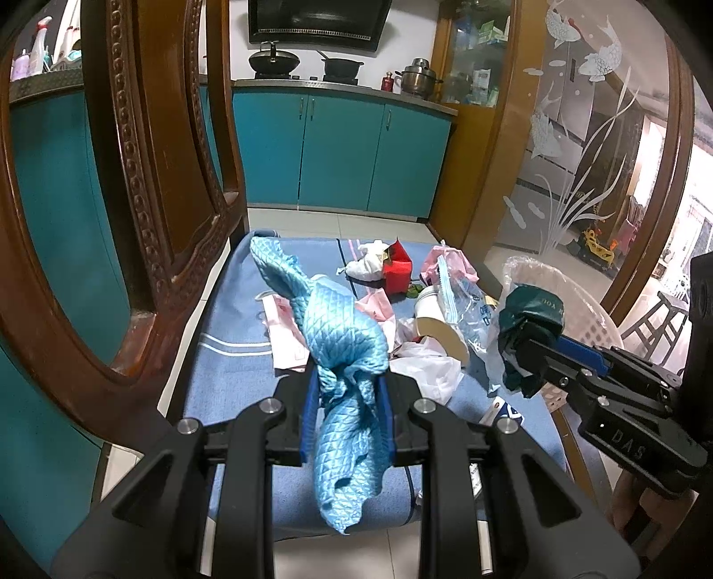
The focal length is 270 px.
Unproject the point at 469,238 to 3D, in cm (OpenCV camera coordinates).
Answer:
(62.1, -24.7, 125.9)

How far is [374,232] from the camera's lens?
149.9cm

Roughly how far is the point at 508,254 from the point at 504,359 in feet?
3.273

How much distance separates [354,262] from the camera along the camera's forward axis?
0.398 m

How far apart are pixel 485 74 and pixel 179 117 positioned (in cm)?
156.4

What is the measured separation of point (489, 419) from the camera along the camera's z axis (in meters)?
0.212

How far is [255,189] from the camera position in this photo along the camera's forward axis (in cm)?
147.0

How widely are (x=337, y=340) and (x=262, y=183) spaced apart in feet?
5.124

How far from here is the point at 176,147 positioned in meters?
0.197

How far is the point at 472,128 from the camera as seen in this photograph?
3.780 ft

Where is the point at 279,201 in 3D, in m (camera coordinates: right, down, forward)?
(-0.395, -0.508, 1.538)

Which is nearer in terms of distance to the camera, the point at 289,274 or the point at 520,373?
the point at 289,274

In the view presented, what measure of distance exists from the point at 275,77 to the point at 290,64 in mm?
121

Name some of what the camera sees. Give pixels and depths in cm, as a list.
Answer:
- crumpled blue cloth (342, 352): 10.2 cm
- red carton (396, 272): 34.7 cm

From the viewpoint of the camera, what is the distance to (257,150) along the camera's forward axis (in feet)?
4.354

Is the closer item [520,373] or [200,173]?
[520,373]

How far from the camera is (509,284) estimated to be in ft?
1.183

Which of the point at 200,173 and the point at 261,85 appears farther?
the point at 261,85
